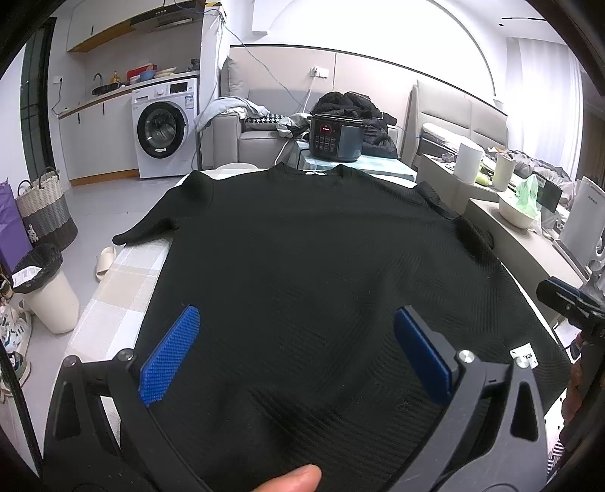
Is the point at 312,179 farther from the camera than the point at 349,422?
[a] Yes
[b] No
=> [a] Yes
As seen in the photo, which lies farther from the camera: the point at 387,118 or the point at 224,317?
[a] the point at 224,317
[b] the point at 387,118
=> [b] the point at 387,118
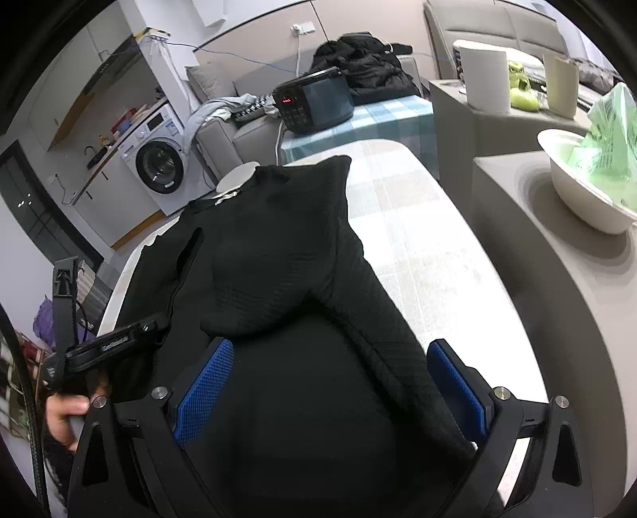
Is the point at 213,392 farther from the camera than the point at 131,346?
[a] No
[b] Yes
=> [a] No
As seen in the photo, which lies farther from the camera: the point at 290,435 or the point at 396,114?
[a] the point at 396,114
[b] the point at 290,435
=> [a] the point at 396,114
